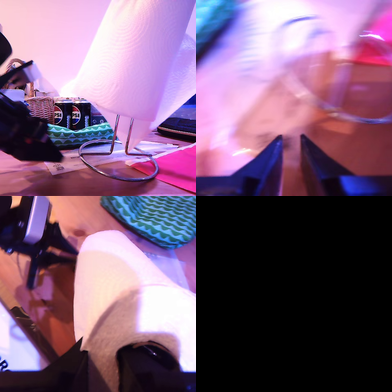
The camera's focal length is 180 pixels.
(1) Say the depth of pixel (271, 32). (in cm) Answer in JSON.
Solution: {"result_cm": 21.8}
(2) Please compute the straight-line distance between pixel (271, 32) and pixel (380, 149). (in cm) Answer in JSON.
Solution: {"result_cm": 16.6}
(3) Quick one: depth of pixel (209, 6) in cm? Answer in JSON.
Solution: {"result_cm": 17.6}
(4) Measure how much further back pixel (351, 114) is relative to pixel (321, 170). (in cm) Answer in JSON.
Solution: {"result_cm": 8.4}
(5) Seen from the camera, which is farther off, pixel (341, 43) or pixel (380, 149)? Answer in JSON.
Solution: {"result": "pixel (341, 43)"}
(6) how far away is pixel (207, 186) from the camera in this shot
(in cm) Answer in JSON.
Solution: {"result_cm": 5.4}
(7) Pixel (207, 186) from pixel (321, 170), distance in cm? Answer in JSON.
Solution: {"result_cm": 4.9}
